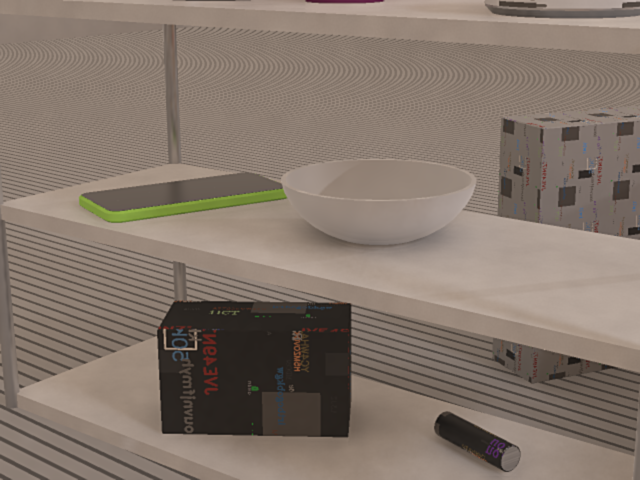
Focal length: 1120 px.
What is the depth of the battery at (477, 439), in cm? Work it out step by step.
Actual span ≈ 1.8 cm
Endpoints: (471, 453), (483, 429)
Span in the image = sqrt((483 - 471)^2 + (453 - 429)^2) = 27 px
Distance from the camera = focal length * actual span / span in the image = 1120 * 1.8 / 27 = 74.7 cm
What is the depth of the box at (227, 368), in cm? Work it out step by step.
Actual span ≈ 13.1 cm
Endpoints: (159, 367), (350, 370)
Span in the image = sqrt((350 - 159)^2 + (370 - 367)^2) = 191 px
Distance from the camera = focal length * actual span / span in the image = 1120 * 13.1 / 191 = 76.8 cm
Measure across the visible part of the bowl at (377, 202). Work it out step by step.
Actual span ≈ 10.9 cm
Endpoints: (290, 202), (467, 202)
Span in the image = 467 - 290 = 177 px
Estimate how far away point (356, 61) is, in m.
3.048
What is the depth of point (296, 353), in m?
0.753
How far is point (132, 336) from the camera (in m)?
0.994
